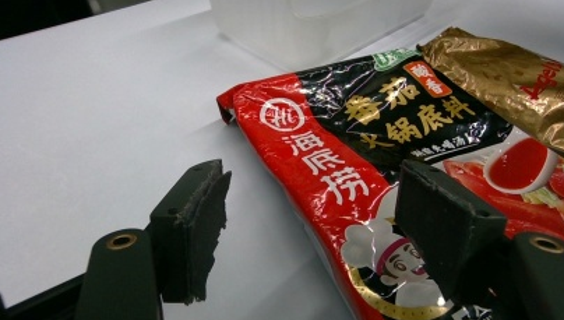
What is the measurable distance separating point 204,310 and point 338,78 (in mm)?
154

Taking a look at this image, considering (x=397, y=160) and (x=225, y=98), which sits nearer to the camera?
(x=397, y=160)

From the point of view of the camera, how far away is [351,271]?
107 millimetres

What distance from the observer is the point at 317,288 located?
0.448ft

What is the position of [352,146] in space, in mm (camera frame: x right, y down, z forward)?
(38, -8, 164)

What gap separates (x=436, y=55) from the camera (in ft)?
0.73

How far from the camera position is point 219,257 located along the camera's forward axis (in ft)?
0.48

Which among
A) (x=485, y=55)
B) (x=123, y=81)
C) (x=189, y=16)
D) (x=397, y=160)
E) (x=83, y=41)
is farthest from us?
(x=189, y=16)

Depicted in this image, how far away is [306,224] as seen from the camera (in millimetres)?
131

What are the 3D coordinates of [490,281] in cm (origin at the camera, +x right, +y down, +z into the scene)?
(4.7, 2.7, 6.7)

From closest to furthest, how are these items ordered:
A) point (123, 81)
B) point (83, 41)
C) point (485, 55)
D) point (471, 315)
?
point (471, 315)
point (485, 55)
point (123, 81)
point (83, 41)

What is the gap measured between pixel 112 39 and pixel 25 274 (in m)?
0.24

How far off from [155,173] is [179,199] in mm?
118

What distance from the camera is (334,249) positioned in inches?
4.48

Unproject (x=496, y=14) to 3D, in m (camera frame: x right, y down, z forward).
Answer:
(0.250, -0.169, 0.349)

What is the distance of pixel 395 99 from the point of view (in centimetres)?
18.7

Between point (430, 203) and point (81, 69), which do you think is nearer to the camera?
point (430, 203)

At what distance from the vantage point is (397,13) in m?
0.29

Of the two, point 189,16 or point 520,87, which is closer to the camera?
point 520,87

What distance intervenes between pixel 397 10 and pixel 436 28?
0.06 metres

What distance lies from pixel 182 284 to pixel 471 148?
163 mm

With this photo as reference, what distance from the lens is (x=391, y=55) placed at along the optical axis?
0.21 metres

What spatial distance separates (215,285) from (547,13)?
1.510 feet
